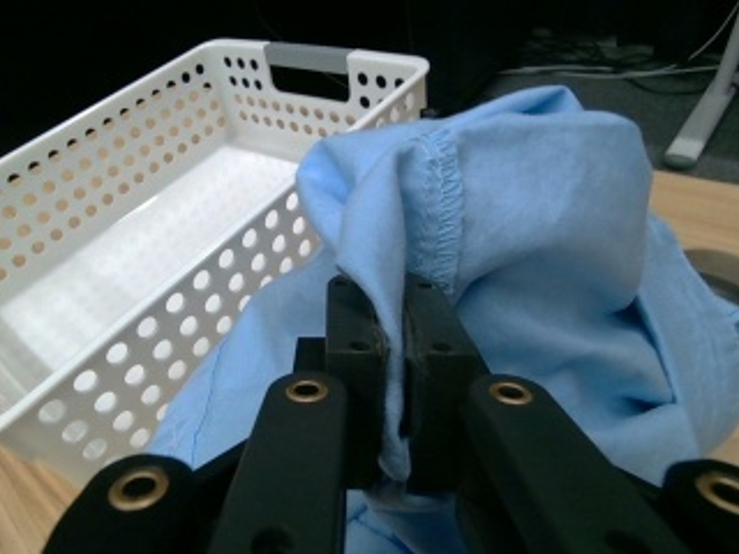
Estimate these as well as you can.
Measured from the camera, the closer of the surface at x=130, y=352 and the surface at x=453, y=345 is the surface at x=453, y=345.
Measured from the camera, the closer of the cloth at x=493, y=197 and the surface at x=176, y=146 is the cloth at x=493, y=197.
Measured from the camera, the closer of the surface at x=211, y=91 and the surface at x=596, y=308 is the surface at x=596, y=308.
